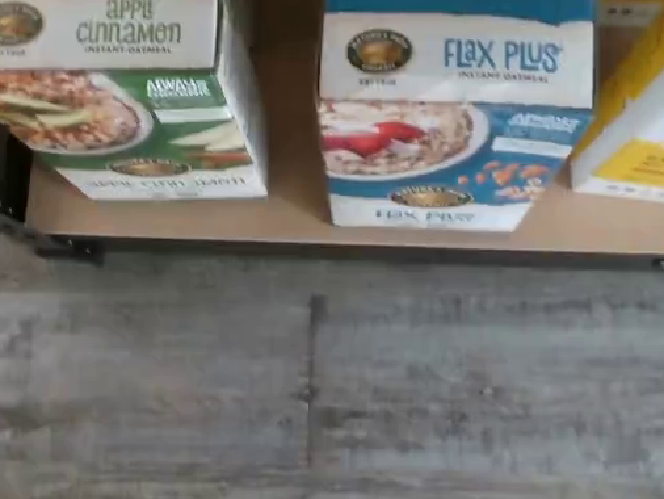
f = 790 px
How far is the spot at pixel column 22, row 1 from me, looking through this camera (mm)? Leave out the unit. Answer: 374
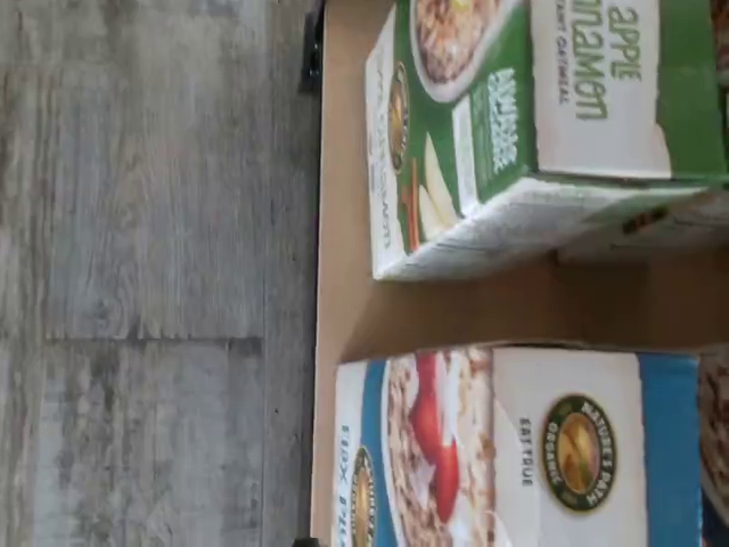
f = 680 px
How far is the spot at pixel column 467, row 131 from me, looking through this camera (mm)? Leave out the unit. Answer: 226
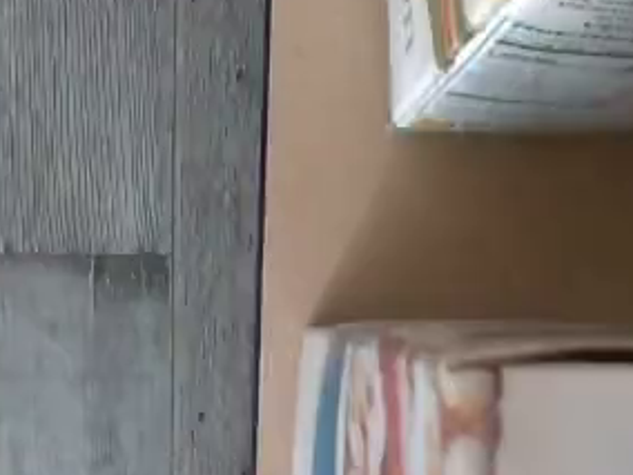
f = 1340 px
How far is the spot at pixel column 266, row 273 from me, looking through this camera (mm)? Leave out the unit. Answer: 318
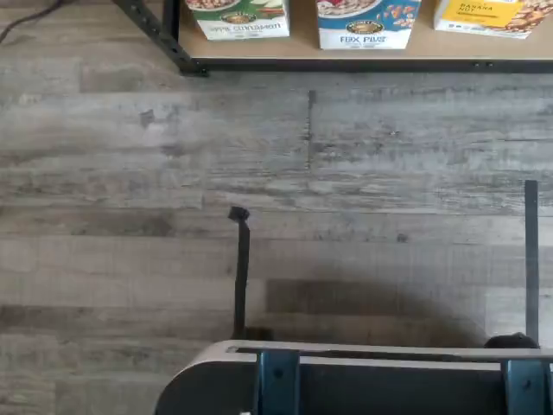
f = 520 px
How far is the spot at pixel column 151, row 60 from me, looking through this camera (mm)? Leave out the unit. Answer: 900
